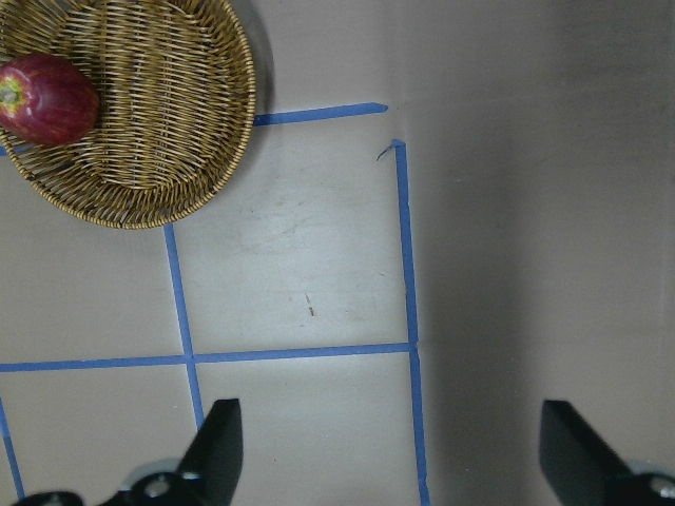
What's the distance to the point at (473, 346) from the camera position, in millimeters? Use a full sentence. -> The point at (473, 346) lies at roughly 483 millimeters from the camera.
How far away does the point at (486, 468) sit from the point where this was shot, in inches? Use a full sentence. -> Seen from the camera, the point at (486, 468) lies at a depth of 20.0 inches.
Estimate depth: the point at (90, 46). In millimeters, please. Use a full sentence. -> The distance between the lens and the point at (90, 46) is 451 millimeters.
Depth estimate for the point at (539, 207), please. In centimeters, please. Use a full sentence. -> Looking through the camera, the point at (539, 207) is about 45.0 centimeters away.
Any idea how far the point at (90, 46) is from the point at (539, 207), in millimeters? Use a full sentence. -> As the crow flies, the point at (90, 46) to the point at (539, 207) is 440 millimeters.
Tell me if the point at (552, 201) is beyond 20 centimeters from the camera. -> Yes
